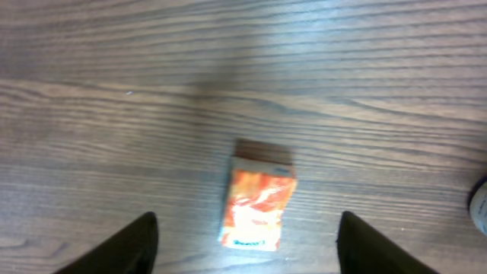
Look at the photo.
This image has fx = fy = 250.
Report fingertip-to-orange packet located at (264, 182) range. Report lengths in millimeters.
roughly 96 mm
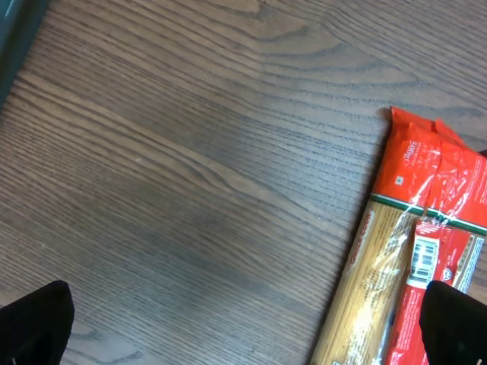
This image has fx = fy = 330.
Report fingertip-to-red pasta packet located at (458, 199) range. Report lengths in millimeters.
roughly 187 mm
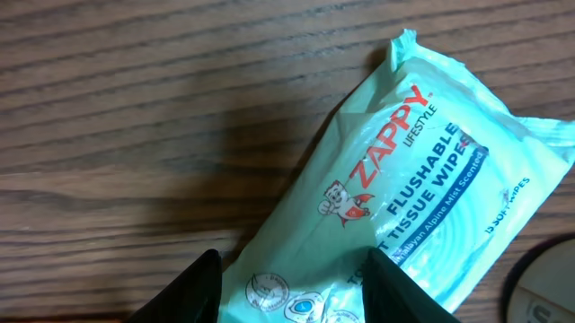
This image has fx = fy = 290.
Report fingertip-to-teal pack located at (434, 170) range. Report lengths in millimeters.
roughly 55 mm
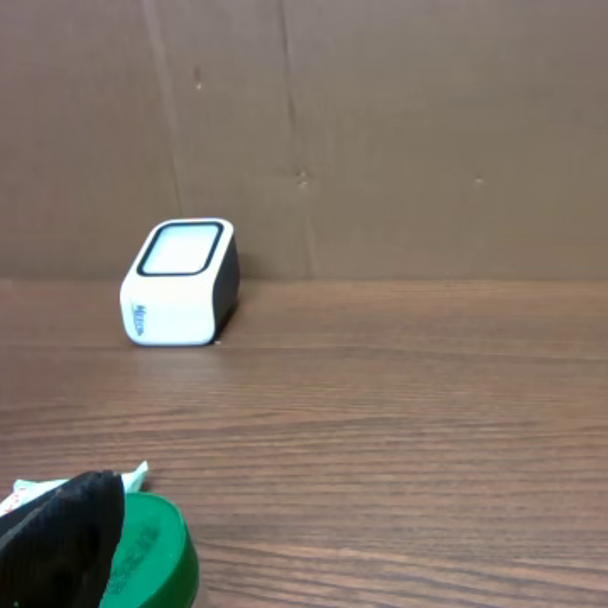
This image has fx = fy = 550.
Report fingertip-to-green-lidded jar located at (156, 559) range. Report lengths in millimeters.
roughly 154 mm
